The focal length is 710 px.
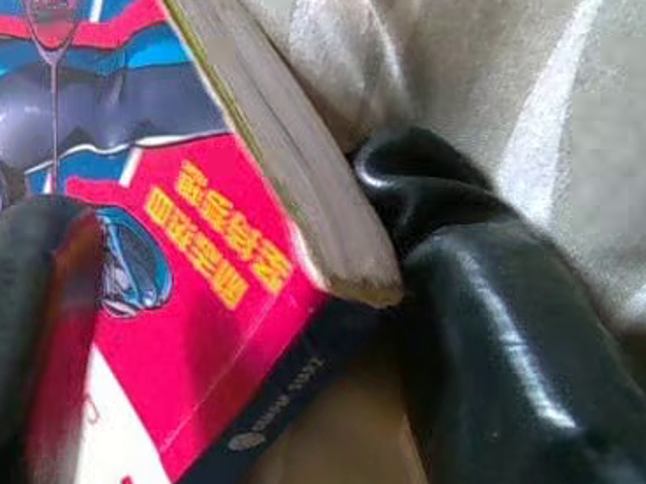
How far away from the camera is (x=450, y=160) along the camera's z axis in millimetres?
86

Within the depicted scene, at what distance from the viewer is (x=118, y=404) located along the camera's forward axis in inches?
4.55

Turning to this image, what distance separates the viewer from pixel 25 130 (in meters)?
0.151

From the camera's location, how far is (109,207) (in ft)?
0.389

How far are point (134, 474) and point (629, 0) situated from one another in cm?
9.5

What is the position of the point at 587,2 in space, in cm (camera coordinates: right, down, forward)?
(2.7, -2.4, 7.6)

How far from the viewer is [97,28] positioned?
0.392 ft

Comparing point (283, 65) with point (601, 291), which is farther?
point (283, 65)

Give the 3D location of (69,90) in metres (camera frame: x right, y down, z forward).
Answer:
(-0.049, -0.029, 0.132)

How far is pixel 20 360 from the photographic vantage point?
0.057 m

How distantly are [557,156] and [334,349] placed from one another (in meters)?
0.032

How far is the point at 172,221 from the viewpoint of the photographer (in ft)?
0.336

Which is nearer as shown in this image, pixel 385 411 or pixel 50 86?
pixel 385 411

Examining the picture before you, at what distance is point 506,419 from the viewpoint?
65 mm

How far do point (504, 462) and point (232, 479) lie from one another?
52mm

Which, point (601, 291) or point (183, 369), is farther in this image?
point (183, 369)

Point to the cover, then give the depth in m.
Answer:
(113, 202), 0.117 m
